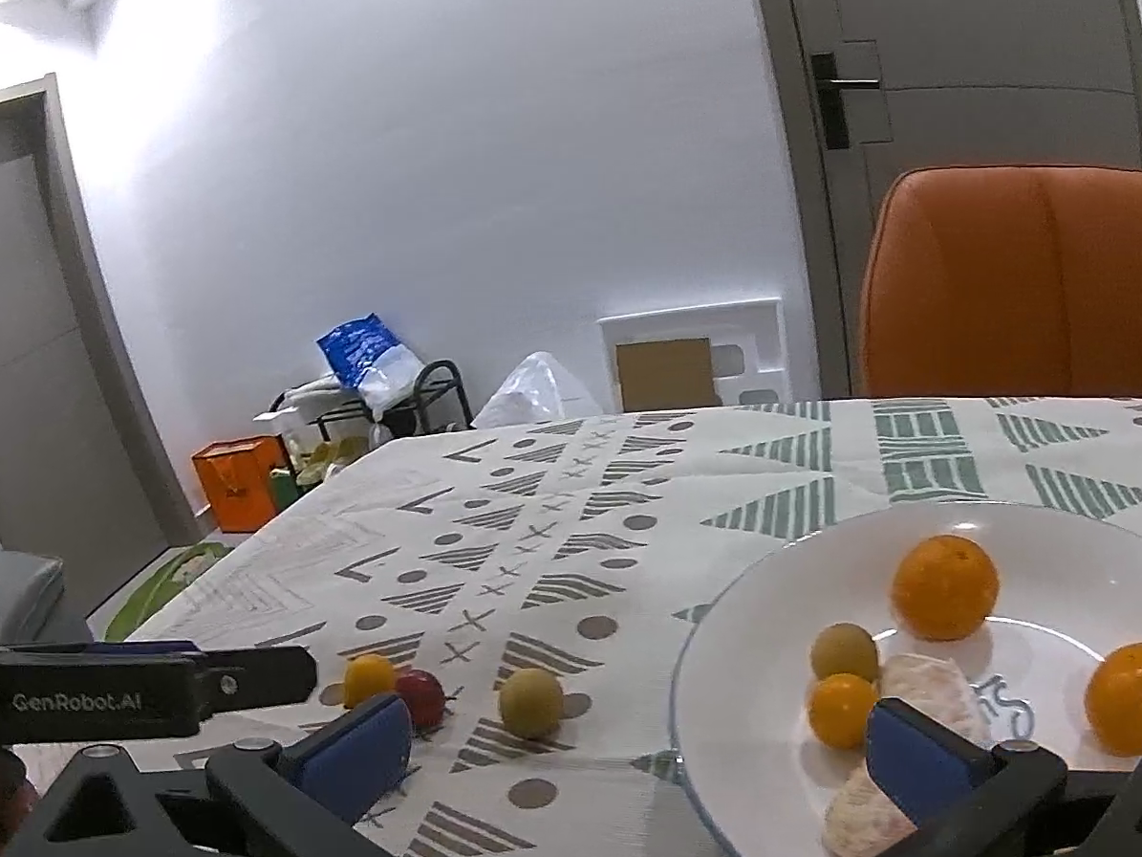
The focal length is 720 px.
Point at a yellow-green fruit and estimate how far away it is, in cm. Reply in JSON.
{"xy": [530, 699], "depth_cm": 26.8}
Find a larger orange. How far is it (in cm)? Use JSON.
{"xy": [945, 586], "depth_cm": 24.9}
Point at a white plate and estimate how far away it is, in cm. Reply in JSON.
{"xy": [1083, 586], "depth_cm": 24.3}
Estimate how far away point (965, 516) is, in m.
0.28
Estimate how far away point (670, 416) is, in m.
0.54
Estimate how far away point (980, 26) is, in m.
1.13
